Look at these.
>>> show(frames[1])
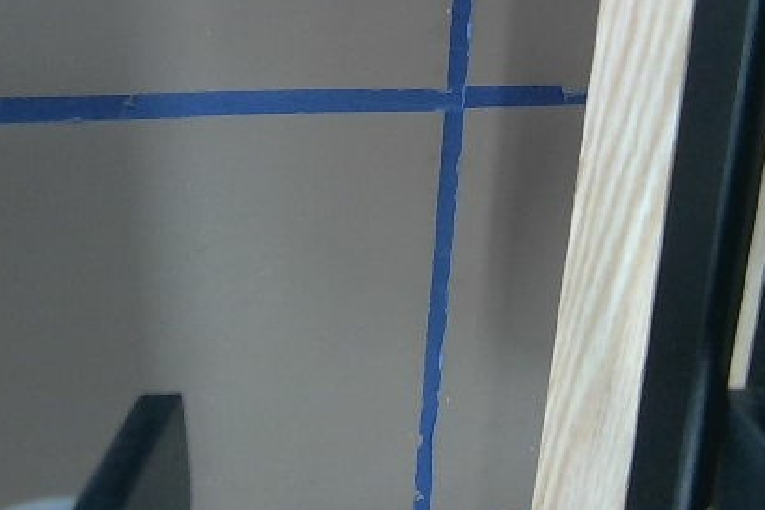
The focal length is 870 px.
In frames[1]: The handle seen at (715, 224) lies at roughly 12.4 cm from the camera.
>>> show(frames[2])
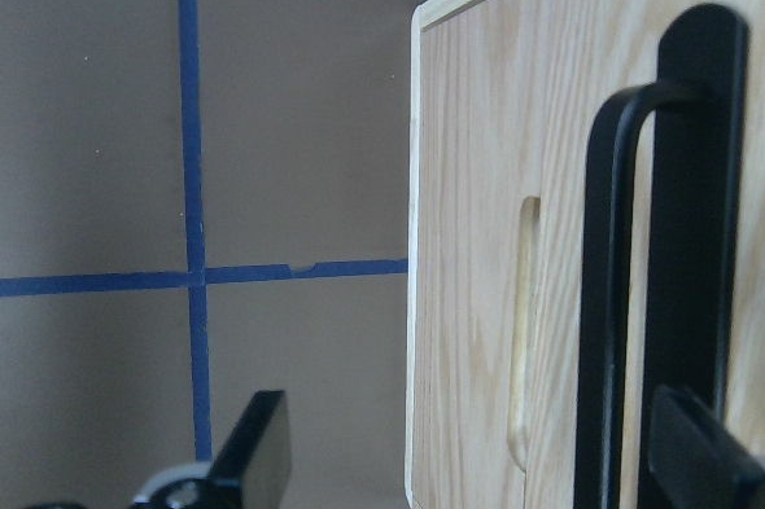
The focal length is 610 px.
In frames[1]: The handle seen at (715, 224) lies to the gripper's right.
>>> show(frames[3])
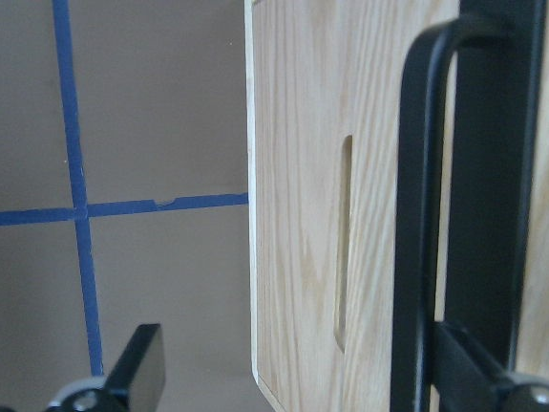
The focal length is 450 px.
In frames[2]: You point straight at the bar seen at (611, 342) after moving 3.6 cm to the right and 1.9 cm up.
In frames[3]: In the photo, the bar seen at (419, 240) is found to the right of the gripper.
